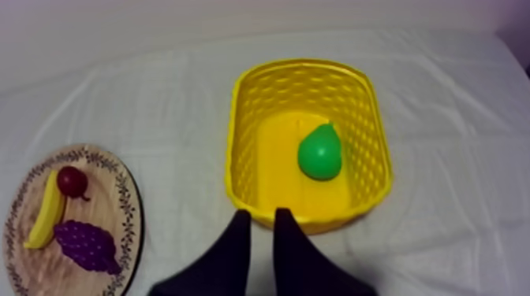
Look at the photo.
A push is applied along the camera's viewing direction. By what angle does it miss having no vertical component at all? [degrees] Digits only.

61

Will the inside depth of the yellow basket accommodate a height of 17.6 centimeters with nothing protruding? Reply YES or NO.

NO.

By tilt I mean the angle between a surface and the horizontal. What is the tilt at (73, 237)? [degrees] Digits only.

8

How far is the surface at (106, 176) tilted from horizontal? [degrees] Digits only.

9

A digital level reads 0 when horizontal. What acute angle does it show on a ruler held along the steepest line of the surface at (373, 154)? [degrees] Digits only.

79

